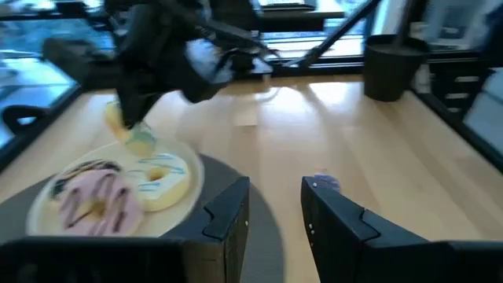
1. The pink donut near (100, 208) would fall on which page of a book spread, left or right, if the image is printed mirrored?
right
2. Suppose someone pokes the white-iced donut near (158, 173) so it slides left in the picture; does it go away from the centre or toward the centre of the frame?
away from the centre
